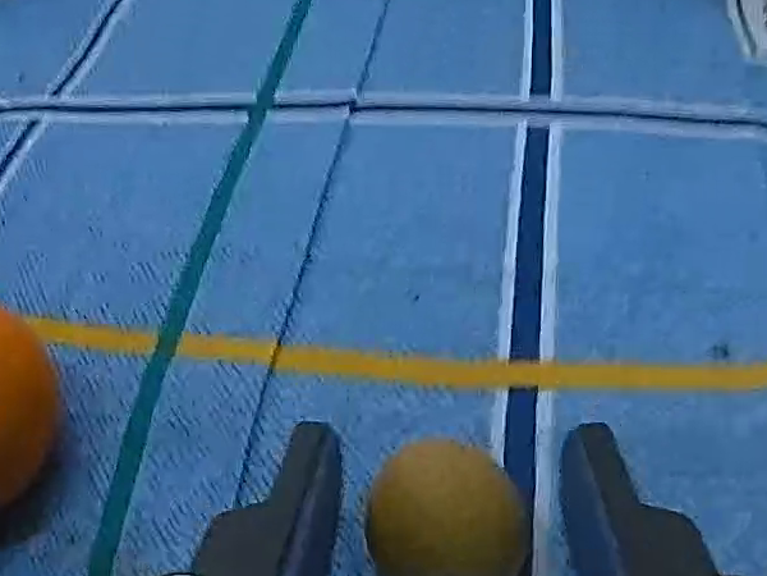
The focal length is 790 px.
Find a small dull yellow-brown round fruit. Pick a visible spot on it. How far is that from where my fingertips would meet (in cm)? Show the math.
Where the fingertips would meet: pixel (450, 459), depth ≈ 12.9 cm
Small dull yellow-brown round fruit: pixel (446, 525), depth ≈ 11.2 cm
Forward = object depth - fingertip depth = 11.2 - 12.9 = -1.7 cm
Right of the fingertips ≈ -0.1 cm
Down from the fingertips ≈ 0.6 cm
Total distance = √(forward² + right² + down²) = √((-1.7)² + (-0.1)² + 0.6²) = 1.8 cm
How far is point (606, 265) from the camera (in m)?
0.163
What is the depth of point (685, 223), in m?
0.169
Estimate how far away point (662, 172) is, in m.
0.181
